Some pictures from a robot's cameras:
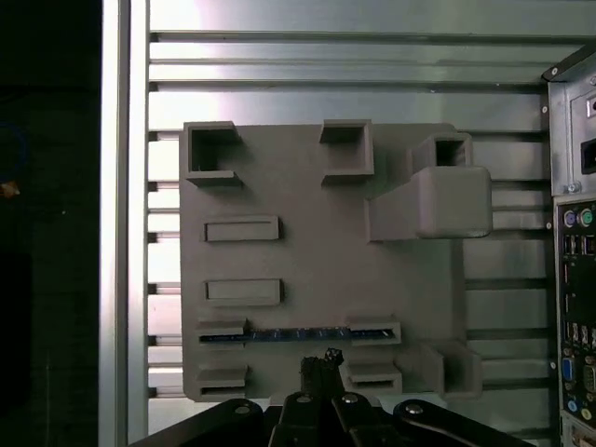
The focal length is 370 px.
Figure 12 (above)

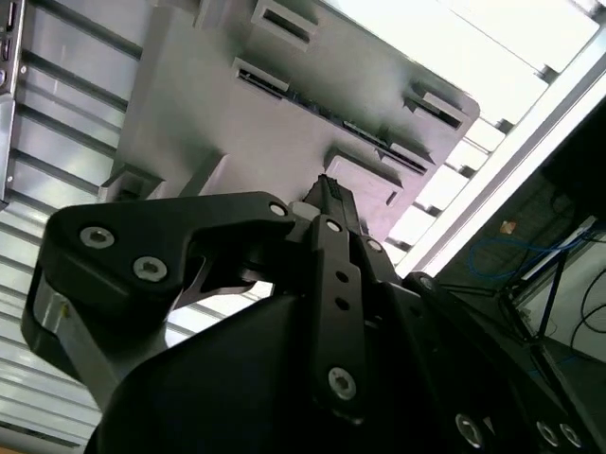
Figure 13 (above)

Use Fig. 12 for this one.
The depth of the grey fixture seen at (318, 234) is 0.282 meters.
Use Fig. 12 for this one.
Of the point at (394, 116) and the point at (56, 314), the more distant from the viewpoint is the point at (56, 314).
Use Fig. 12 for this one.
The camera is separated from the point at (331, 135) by 0.265 meters.
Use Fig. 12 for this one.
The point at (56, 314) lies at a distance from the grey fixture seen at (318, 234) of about 1.086 meters.
